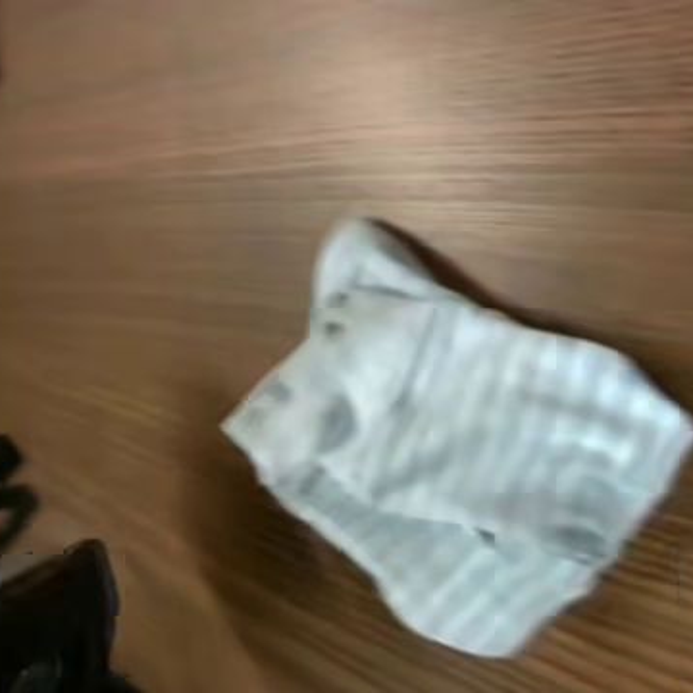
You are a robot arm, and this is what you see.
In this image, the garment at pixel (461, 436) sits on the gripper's right.
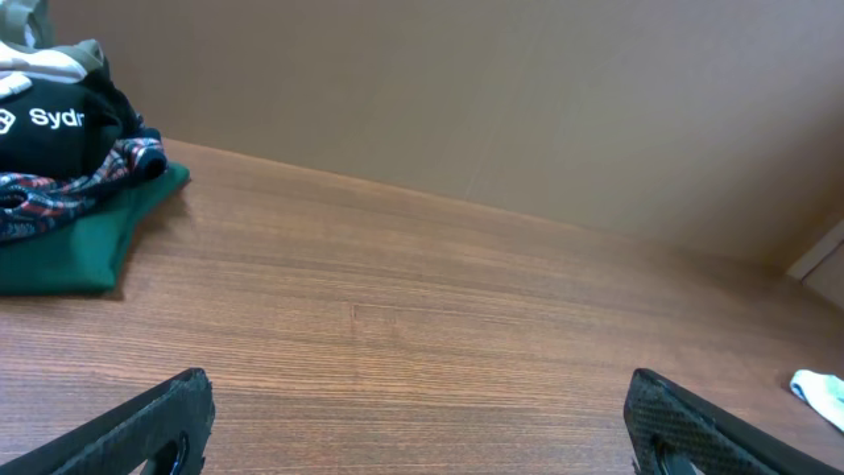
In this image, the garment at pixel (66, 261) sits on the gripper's left.
